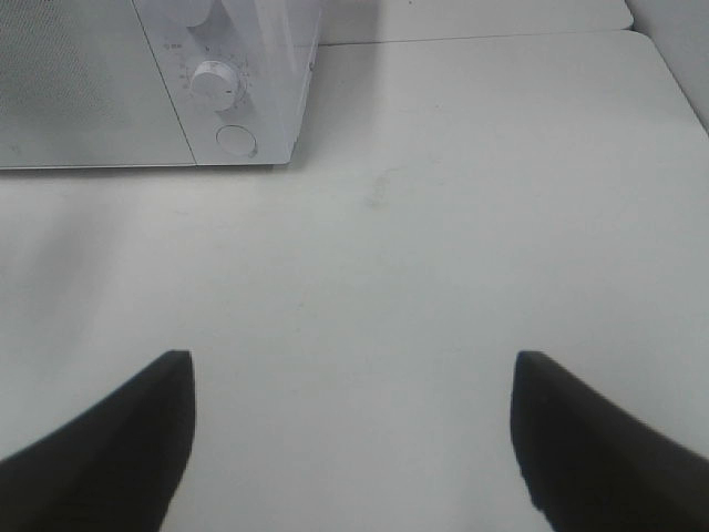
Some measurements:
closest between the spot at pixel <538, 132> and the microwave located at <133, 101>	microwave located at <133, 101>
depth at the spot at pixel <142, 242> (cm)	50.2
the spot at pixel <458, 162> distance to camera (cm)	54.1
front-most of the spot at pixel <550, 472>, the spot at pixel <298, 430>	spot at pixel <550, 472>
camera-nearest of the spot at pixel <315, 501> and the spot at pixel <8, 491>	spot at pixel <8, 491>
